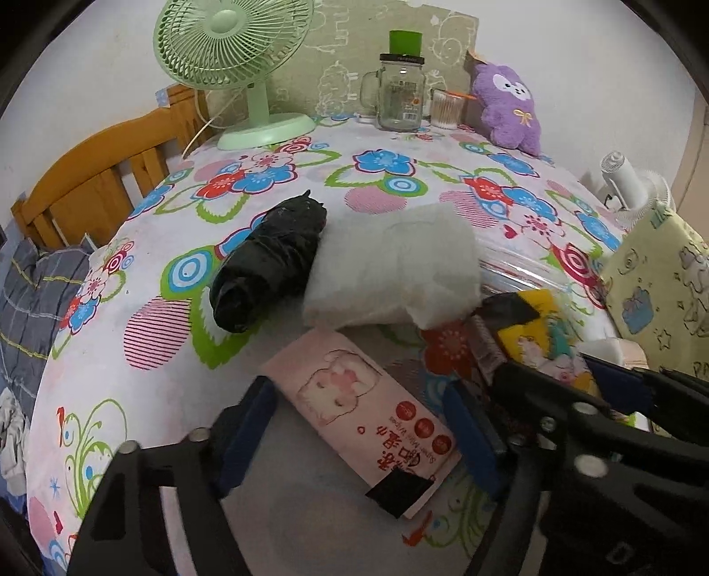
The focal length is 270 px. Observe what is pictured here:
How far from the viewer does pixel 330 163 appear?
0.906 ft

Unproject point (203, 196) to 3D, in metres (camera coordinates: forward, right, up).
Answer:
(0.239, -0.164, 0.120)

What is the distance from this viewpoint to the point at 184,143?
405mm

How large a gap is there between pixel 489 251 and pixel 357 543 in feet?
0.556

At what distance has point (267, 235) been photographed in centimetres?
14.5

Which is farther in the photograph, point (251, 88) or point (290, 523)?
point (251, 88)

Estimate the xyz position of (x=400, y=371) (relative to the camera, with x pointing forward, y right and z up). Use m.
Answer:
(0.127, 0.020, -0.029)

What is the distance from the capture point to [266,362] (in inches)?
4.71

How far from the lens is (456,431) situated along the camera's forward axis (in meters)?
0.093

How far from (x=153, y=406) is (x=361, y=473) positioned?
11.2cm

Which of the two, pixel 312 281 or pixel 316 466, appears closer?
pixel 316 466

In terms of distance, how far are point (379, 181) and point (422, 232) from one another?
0.146 m

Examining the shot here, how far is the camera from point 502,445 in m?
0.064

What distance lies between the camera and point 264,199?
8.92 inches

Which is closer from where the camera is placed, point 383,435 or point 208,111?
point 383,435

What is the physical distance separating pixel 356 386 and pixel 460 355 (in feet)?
0.192

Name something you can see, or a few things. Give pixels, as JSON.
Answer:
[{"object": "fan", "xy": [234, 44]}]

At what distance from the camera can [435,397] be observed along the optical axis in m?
0.118
